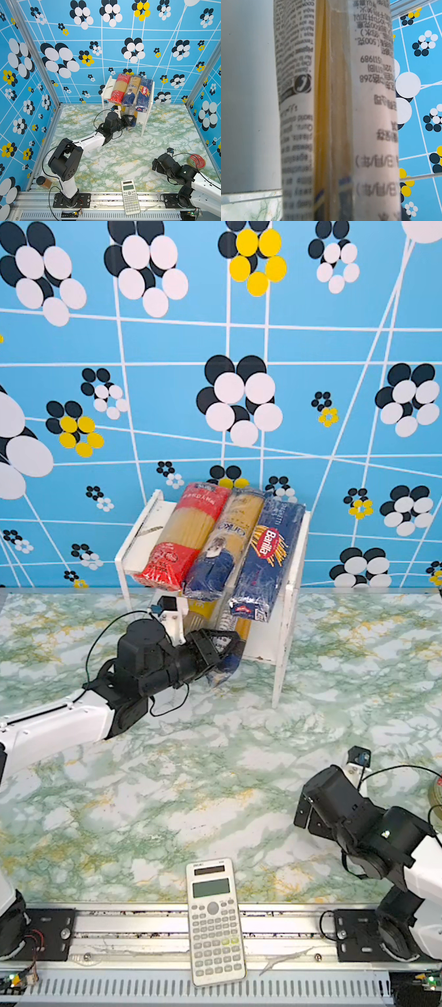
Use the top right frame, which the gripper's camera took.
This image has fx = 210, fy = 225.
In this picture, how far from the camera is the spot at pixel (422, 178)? 24 in
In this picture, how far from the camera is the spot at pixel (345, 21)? 3 in
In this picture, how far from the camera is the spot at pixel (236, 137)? 5 in
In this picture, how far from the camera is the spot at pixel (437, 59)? 23 in
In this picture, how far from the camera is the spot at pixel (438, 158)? 24 in
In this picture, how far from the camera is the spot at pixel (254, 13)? 6 in
